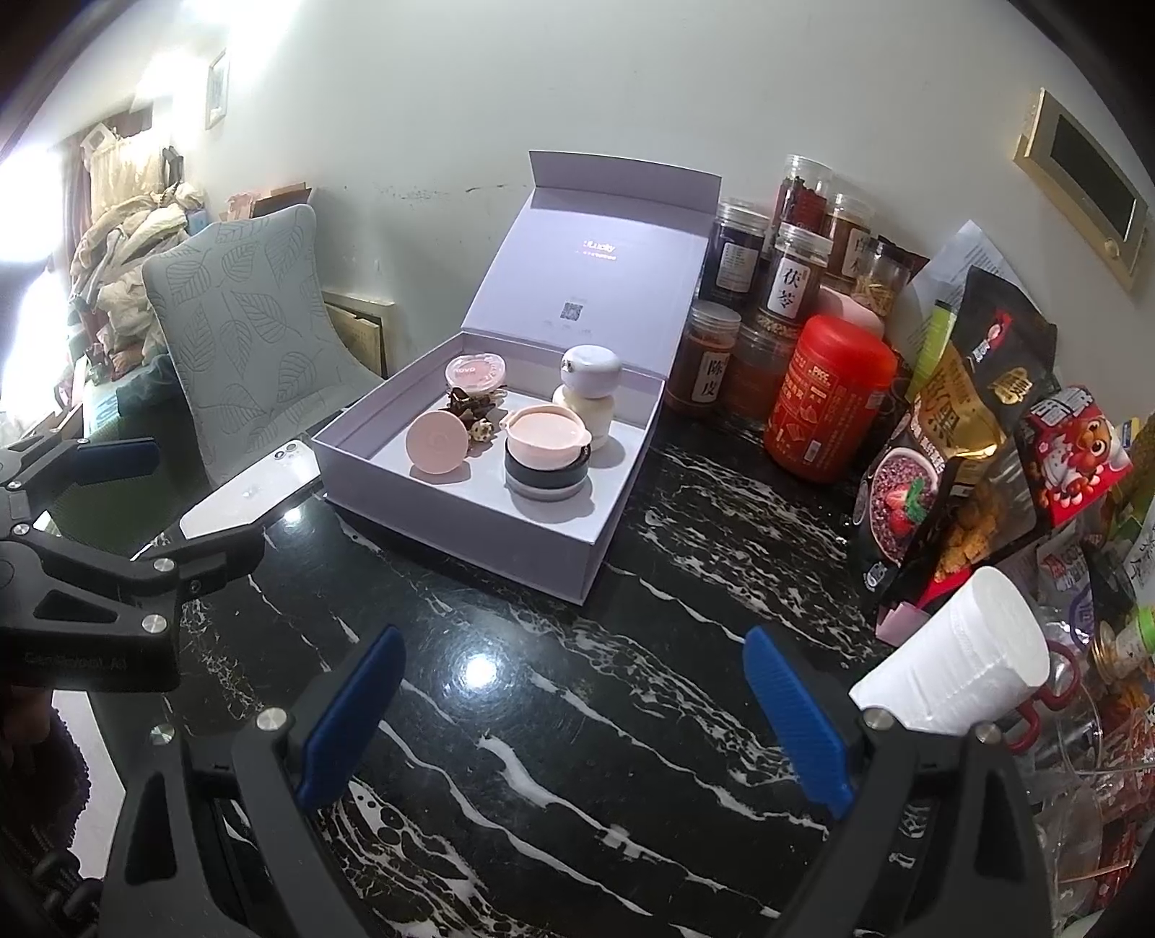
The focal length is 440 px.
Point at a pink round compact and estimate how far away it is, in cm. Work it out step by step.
Position in the image: (439, 438)
Edge pixels: (410, 459), (464, 426)
Size in the image = √((464 − 410)² + (459 − 426)²) = 63 px
True size ≈ 5.1 cm
Distance = focal length × true size ÷ size in the image = 440 × 5.1 ÷ 63 = 35.6 cm
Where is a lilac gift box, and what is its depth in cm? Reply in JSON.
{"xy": [599, 262], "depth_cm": 42.5}
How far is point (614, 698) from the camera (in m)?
0.240
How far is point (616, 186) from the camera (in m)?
0.425
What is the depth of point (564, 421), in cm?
34.3
